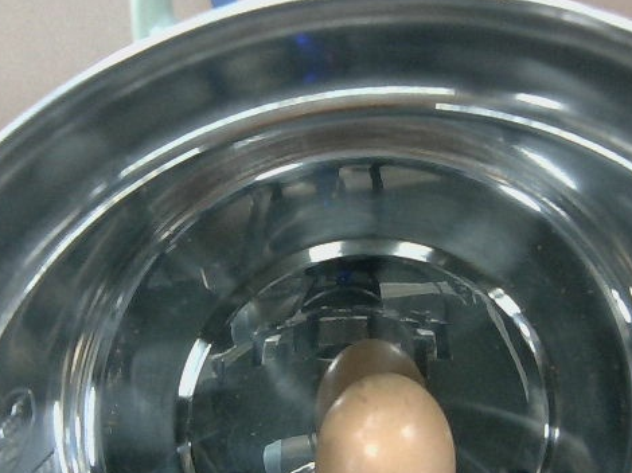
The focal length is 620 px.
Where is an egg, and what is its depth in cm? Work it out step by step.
Pixel: (385, 457)
Edge pixels: (315, 467), (455, 467)
Size in the image = 455 - 315 = 140 px
Actual size ≈ 4.2 cm
Depth = focal length * actual size / size in the image = 620 * 4.2 / 140 = 18.6 cm
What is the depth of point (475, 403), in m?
0.229
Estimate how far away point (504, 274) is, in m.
0.222
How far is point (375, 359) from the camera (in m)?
0.217
